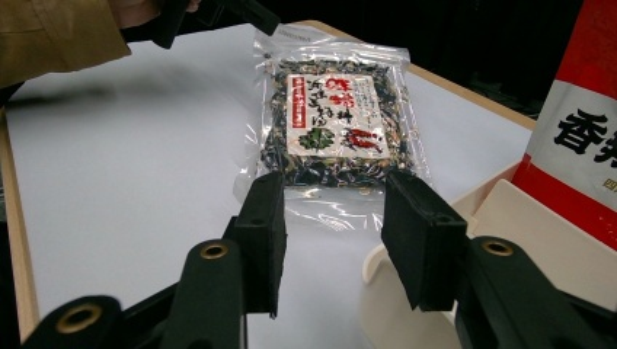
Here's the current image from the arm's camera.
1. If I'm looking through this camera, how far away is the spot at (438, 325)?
12.8 centimeters
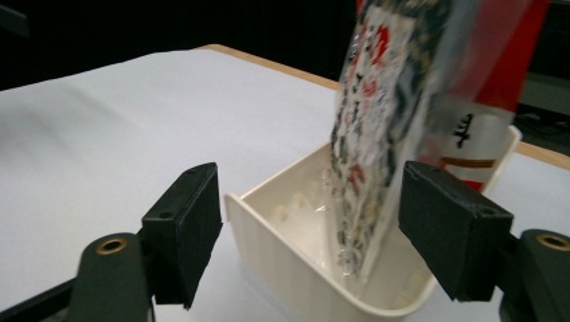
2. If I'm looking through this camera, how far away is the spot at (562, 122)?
161.3 centimeters
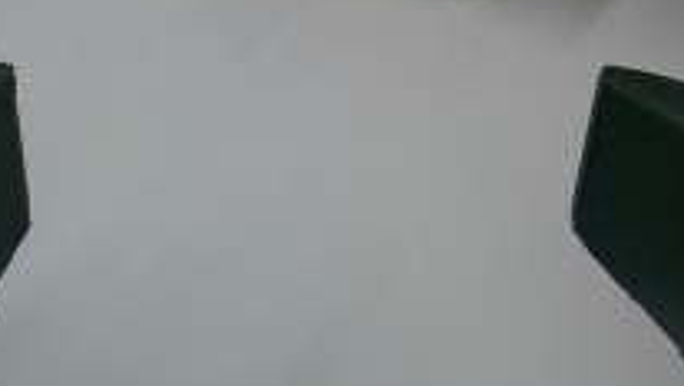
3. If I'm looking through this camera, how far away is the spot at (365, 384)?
23.1 centimeters
